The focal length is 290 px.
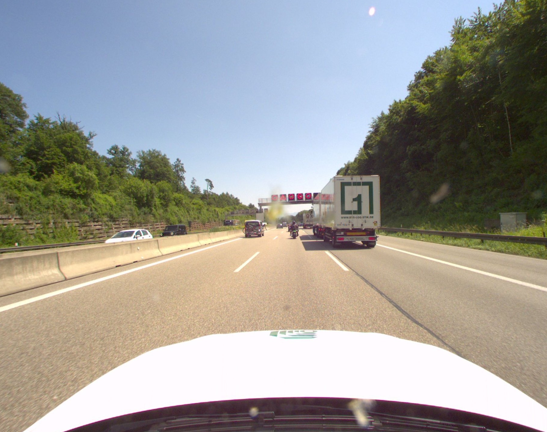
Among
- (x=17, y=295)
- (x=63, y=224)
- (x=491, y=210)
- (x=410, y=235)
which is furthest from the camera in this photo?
(x=63, y=224)

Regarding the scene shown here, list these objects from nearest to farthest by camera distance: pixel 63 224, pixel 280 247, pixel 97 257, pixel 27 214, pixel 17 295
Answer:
pixel 17 295
pixel 97 257
pixel 280 247
pixel 27 214
pixel 63 224

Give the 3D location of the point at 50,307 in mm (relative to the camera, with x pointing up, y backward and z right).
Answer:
(-1664, -5606, -4063)

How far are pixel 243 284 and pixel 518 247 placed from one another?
39.4 feet

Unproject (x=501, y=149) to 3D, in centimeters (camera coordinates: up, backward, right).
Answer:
(660, -2832, 2298)

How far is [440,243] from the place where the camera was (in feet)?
57.8

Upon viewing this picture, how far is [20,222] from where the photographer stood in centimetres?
3348

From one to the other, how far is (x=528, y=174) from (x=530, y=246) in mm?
15316

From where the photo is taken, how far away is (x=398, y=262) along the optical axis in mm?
10103

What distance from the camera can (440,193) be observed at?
3223 cm

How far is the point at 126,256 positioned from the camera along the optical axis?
38.7 feet

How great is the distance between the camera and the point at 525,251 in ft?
37.7

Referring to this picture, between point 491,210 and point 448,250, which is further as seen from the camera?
point 491,210

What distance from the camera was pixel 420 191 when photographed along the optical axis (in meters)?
40.1

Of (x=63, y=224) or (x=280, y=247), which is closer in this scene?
(x=280, y=247)

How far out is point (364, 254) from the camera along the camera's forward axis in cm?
1266

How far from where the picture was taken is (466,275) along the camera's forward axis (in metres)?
7.45

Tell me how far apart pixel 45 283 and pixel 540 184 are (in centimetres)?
2795

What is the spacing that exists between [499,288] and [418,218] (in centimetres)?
2643

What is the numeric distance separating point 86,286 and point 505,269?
1141 centimetres

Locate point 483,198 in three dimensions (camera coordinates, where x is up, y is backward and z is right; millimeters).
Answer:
(1467, -23469, 17546)

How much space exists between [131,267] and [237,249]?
6691 millimetres

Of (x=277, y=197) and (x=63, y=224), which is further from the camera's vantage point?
(x=277, y=197)
